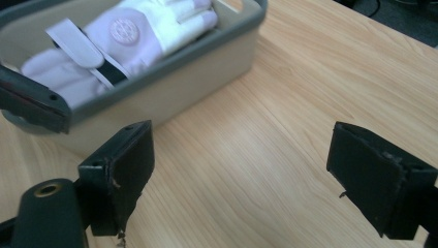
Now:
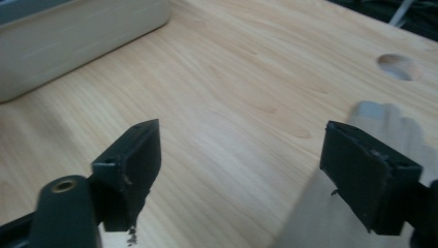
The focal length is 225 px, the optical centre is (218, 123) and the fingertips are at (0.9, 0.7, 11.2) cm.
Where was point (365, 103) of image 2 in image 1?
out of view
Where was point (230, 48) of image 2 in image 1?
[323, 107]
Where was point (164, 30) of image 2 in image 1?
[248, 78]
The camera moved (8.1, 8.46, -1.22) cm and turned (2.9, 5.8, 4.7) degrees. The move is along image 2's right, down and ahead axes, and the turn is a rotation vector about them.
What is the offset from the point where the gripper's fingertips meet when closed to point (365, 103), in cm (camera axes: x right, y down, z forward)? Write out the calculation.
Same point in image 1: out of view, so can't triangulate
Estimated depth ≈ 22.1 cm
Right of the camera = (x − centre x) × depth / focal length = (365 − 218) × 22.1 / 225 = 14.4 cm
Down from the camera = (y − centre y) × depth / focal length = (103 − 123) × 22.1 / 225 = -2.0 cm
From the fingertips = (right, down, depth) − fingertips = (14.4, -2.0, 22.1) − (0.9, 0.7, 11.2) = (13.5, -2.7, 10.9) cm
Between the fingers? no
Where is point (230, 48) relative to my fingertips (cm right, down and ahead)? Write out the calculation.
Same point in image 1: (323, 107)
Lens distortion: small
With the camera's turn undone = (323, 107) rotated by (-2.9, -5.8, -4.7) degrees = (295, 112)
Parallax in x = 295 − 230 = 65 px
Pixels from centre = 295 − 218 = 77 px
Depth = (focal length × move right − pixels from centre × move ahead) / parallax = (225 × 8.1 − 77 × (-1.22)) / 65 = (1822.5 − (-93.94)) / 65 = 1916.44 / 65 = 29.5 cm
Right of the camera = (x − centre x) × depth / focal length = (230 − 218) × 29.5 / 225 = 1.6 cm
Down from the camera = (y − centre y) × depth / focal length = (48 − 123) × 29.5 / 225 = -9.8 cm
From the fingertips = (right, down, depth) − fingertips = (1.6, -9.8, 29.5) − (0.9, 0.7, 11.2) = (0.7, -10.5, 18.3) cm
Between the fingers? no
